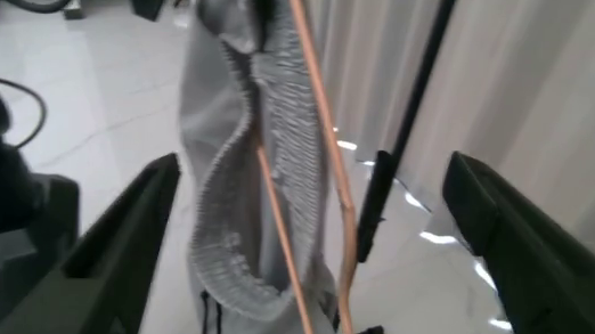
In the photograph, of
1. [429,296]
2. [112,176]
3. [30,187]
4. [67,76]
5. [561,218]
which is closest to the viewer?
[30,187]

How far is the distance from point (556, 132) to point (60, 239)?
1.22 meters

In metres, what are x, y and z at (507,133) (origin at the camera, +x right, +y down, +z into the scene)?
(0.677, -0.107, 1.207)

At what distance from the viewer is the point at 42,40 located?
276.1 centimetres

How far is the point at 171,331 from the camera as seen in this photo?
1.10 metres

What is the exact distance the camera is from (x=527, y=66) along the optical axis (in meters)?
1.09

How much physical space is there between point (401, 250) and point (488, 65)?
72.8 centimetres

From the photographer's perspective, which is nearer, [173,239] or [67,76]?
[173,239]

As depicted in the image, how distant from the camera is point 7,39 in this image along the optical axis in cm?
273.6

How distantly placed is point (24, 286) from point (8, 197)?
0.326 ft

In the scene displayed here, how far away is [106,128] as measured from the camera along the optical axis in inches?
74.95

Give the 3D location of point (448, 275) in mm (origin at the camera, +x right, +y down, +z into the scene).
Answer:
(556, 400, 1368)

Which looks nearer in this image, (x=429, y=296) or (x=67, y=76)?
(x=429, y=296)

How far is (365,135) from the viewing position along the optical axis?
5.908 feet

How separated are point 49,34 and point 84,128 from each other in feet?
5.06

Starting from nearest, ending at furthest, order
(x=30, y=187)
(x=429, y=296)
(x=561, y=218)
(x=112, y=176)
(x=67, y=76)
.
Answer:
(x=30, y=187), (x=561, y=218), (x=429, y=296), (x=112, y=176), (x=67, y=76)

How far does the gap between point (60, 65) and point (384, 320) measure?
256.6 cm

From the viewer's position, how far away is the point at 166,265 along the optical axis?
4.215ft

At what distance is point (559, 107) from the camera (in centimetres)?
105.2

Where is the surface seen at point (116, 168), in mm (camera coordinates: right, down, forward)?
(-833, 5, 1664)

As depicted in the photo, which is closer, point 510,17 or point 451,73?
point 510,17

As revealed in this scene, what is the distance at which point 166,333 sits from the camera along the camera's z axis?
43.06 inches

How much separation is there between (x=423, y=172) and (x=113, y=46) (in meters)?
2.44
